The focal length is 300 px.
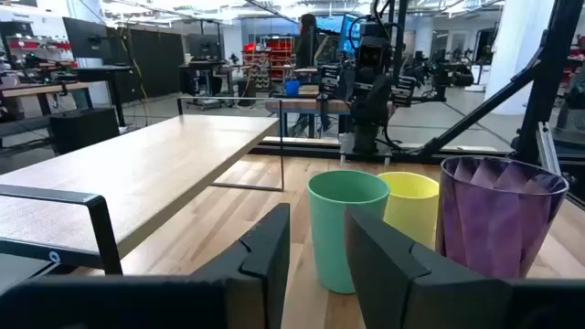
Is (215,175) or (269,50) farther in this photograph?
(269,50)

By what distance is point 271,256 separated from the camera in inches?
2.62

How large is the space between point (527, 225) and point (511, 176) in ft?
0.231

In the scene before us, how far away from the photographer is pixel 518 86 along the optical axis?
24.99 inches

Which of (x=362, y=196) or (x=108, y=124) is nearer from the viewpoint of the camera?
(x=362, y=196)

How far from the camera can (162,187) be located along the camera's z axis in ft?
0.814

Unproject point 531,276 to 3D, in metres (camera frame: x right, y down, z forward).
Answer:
(0.284, 0.131, 0.351)

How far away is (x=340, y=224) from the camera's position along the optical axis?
0.282 metres

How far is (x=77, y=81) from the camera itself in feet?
11.122

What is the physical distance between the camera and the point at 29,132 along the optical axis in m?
3.057

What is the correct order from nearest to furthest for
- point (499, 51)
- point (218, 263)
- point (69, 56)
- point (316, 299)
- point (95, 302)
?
point (95, 302) < point (218, 263) < point (316, 299) < point (69, 56) < point (499, 51)

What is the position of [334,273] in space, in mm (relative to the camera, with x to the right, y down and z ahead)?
(43, 115, 319)

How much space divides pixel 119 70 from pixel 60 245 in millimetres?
4426

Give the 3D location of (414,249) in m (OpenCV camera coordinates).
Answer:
(0.028, 0.020, 0.070)

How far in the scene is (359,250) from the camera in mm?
86

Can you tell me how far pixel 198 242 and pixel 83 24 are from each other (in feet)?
14.288

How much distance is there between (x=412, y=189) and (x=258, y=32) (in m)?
5.070

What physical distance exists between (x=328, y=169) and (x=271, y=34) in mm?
4781

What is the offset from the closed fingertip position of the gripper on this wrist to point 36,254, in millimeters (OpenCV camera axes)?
(-164, 33, 65)

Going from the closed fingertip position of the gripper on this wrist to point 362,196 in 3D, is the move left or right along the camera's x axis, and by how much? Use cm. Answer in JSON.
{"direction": "right", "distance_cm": 6.8}

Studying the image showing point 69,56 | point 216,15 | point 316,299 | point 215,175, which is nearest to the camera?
point 215,175

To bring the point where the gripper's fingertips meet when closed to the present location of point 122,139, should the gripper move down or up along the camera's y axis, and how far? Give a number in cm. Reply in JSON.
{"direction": "up", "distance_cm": 5.7}

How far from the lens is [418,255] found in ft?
0.220

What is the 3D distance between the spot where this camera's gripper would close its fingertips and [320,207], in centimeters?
18.0

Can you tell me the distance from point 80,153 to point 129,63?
15.060ft

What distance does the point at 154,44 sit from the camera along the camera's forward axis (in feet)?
14.473

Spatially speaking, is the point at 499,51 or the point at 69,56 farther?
the point at 499,51
